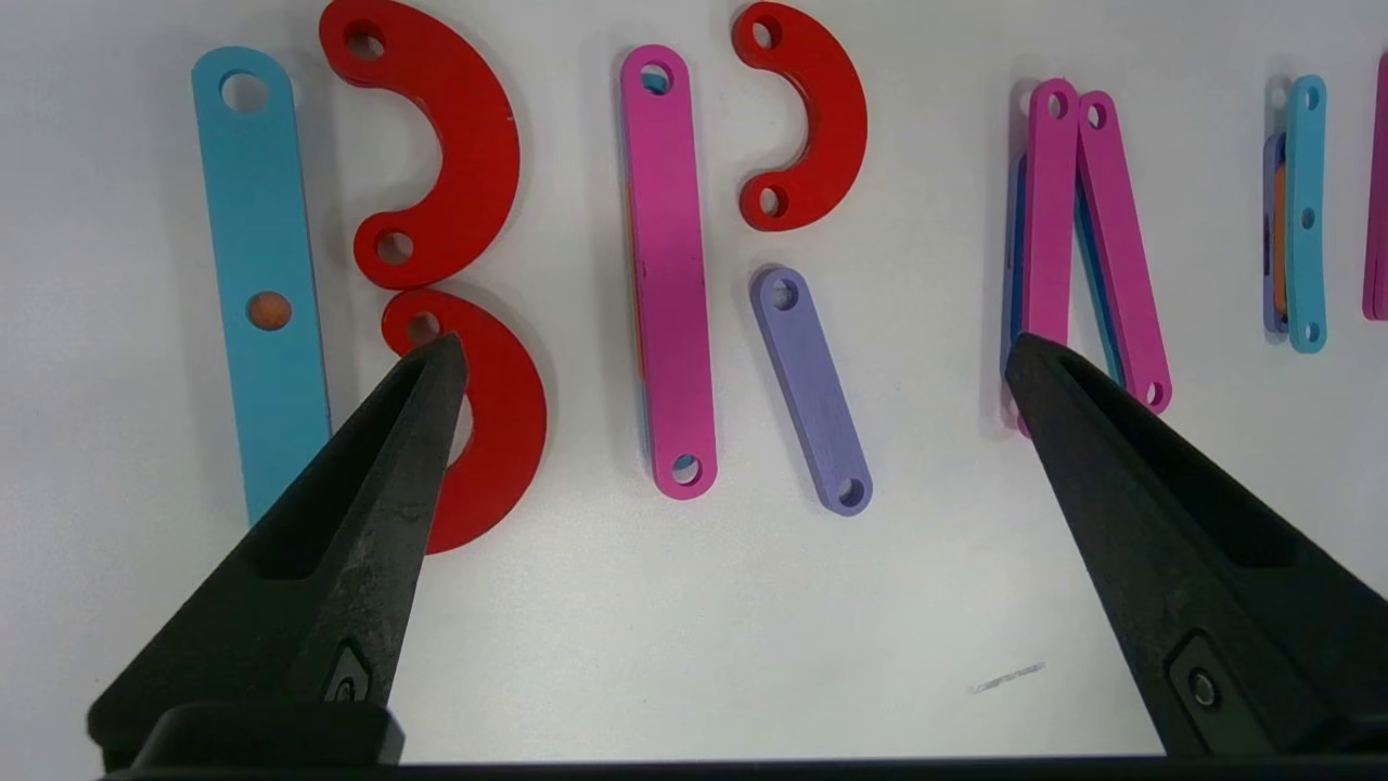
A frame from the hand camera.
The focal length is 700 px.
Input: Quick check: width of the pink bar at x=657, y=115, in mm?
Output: 21 mm
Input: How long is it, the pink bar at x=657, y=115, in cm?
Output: 13.2 cm
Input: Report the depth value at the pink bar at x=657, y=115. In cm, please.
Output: 20.0 cm
